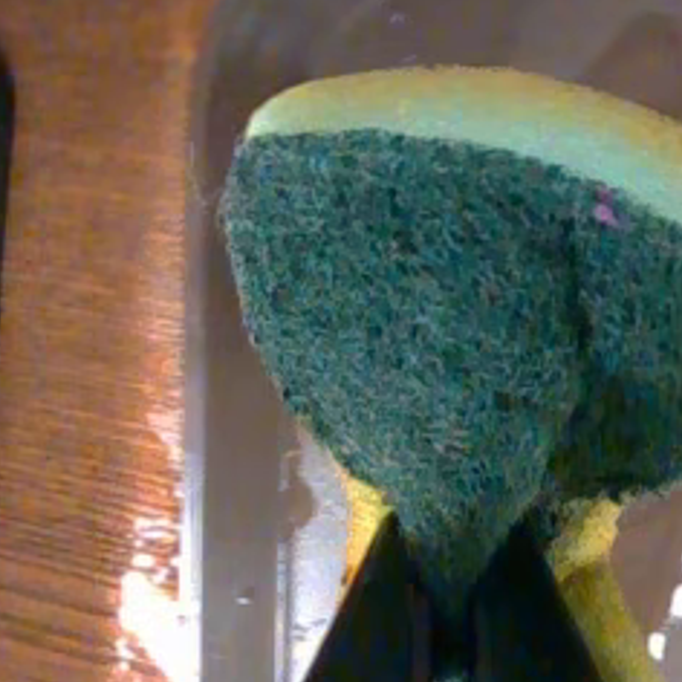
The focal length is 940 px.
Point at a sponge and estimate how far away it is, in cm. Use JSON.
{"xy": [541, 287], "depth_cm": 7.7}
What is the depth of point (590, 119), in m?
0.081
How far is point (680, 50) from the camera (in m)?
0.154
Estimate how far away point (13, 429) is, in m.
0.211
